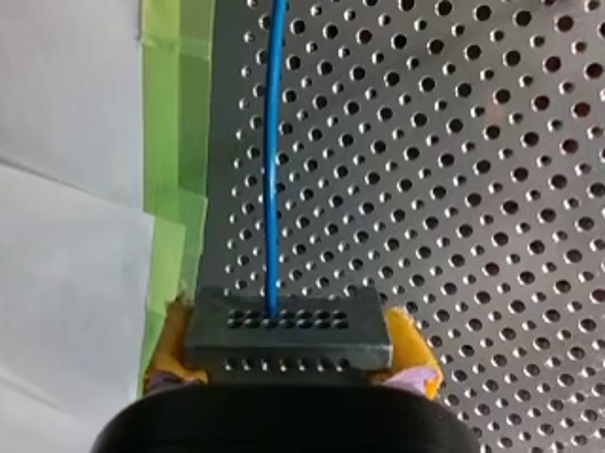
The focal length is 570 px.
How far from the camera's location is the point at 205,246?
0.41m

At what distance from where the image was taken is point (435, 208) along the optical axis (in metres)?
0.35

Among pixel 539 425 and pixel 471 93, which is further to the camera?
pixel 539 425

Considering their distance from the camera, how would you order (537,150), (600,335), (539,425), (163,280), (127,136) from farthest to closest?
(163,280)
(127,136)
(539,425)
(600,335)
(537,150)

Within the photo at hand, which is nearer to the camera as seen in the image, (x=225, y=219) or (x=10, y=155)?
(x=225, y=219)

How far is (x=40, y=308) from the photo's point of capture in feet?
1.65

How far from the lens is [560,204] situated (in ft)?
1.06

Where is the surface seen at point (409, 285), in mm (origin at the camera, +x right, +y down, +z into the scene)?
(69, 39, 369)

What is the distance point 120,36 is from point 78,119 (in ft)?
0.24

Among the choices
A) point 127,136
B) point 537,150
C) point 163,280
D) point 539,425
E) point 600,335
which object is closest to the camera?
point 537,150

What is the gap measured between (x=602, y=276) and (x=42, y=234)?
0.41 metres

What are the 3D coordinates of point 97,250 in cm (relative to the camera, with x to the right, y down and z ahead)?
(-16.4, 1.9, 44.9)

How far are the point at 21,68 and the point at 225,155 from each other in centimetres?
17.4

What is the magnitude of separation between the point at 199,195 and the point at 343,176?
0.10 meters

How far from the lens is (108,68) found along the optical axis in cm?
38.9

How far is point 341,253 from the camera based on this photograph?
0.38 metres

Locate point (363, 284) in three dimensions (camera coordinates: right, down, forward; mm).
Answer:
(41, 38, 380)

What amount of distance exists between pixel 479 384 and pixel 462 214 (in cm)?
11.7

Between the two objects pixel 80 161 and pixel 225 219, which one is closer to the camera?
pixel 225 219

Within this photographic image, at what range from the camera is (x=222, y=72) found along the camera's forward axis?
362 mm

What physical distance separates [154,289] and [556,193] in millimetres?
290

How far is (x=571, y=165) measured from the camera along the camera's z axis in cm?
31.6

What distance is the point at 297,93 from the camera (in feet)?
1.15
